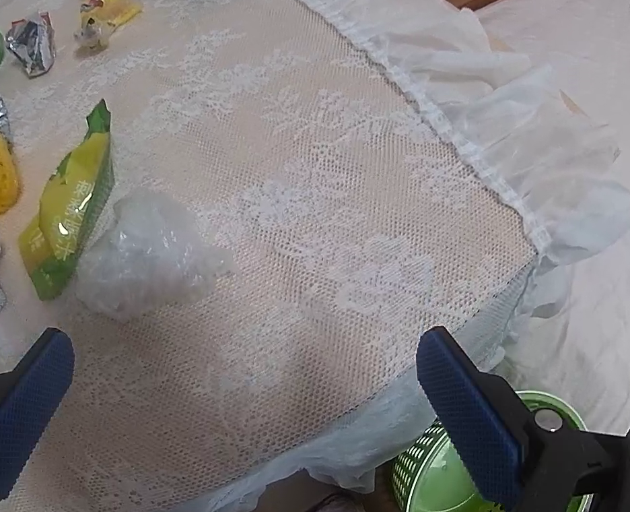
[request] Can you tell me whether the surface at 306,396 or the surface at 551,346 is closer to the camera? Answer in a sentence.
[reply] The surface at 306,396 is closer.
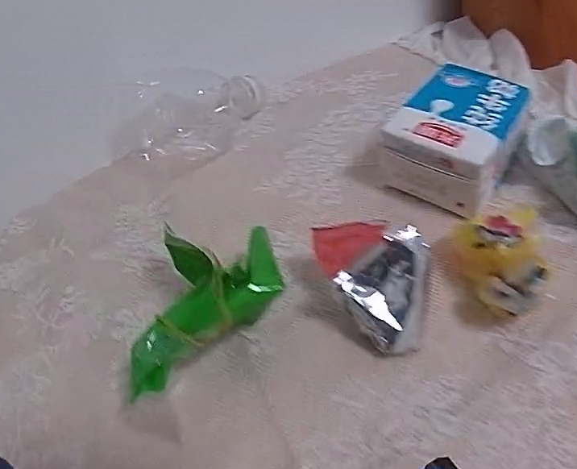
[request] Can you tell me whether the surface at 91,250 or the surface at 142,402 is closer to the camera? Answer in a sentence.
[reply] The surface at 142,402 is closer.
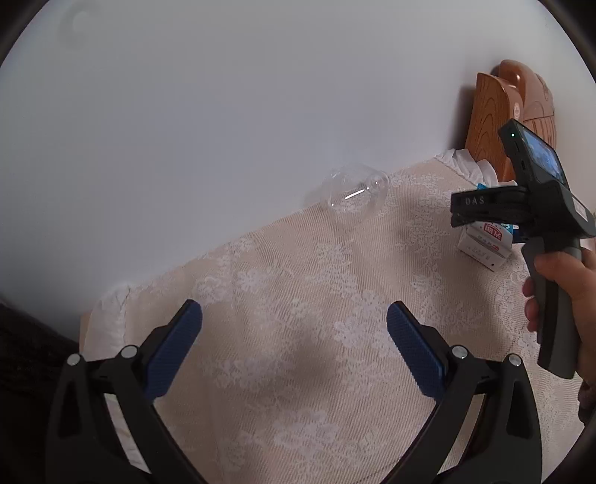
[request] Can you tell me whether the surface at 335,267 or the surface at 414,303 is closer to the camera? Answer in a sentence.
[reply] The surface at 414,303 is closer.
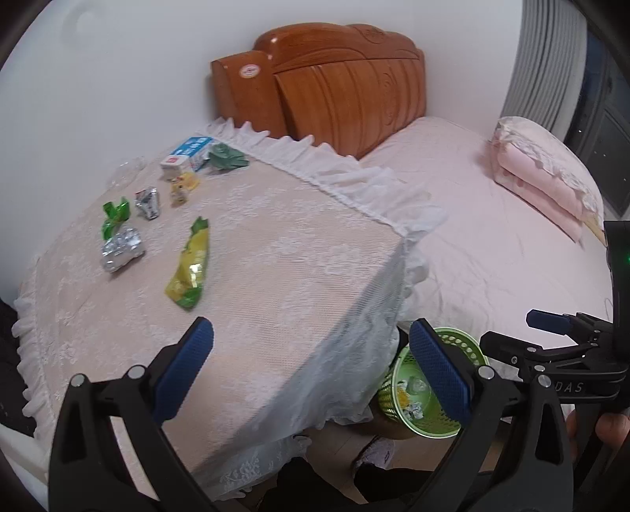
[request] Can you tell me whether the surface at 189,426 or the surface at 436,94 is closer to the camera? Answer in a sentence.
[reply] The surface at 189,426 is closer.
